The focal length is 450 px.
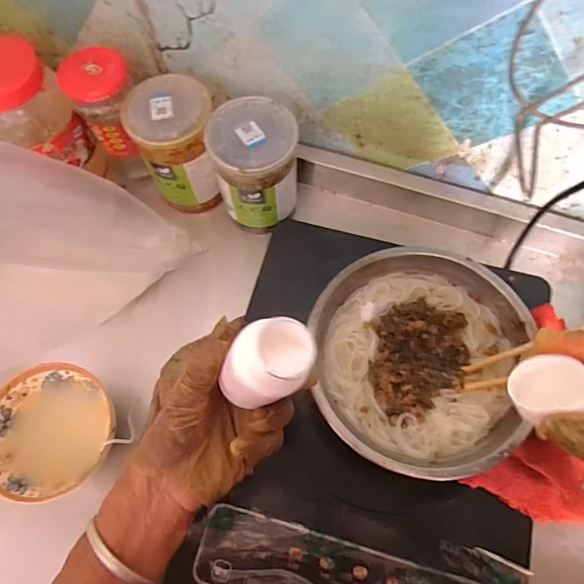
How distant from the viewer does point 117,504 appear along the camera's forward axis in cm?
26.7

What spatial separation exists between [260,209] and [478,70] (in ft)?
0.77

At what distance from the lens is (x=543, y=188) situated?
444mm

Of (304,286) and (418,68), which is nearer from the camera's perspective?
(418,68)

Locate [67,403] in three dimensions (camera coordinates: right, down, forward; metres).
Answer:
(-0.209, 0.104, 0.416)

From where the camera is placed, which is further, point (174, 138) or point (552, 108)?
point (174, 138)

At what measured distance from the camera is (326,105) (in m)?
0.46

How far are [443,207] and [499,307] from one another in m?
0.18

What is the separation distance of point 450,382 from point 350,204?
256 mm

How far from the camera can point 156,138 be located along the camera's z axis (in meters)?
0.42

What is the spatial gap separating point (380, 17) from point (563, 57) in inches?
5.47

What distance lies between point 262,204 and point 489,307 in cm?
23.9

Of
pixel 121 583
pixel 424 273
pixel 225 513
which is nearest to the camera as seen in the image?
pixel 121 583

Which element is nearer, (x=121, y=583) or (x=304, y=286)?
(x=121, y=583)

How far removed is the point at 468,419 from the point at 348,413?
9.4 centimetres

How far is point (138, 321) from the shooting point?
0.49m

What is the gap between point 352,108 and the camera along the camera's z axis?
448 millimetres

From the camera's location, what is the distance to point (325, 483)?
0.39 m

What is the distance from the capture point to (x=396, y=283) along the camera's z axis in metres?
0.40

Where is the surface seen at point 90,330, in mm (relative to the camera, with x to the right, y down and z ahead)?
(-207, 40, 460)

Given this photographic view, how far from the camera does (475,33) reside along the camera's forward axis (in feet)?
1.12

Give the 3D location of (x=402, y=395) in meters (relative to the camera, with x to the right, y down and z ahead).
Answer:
(0.089, 0.083, 0.360)

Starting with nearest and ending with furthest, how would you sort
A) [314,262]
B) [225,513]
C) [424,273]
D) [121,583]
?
[121,583] < [225,513] < [424,273] < [314,262]
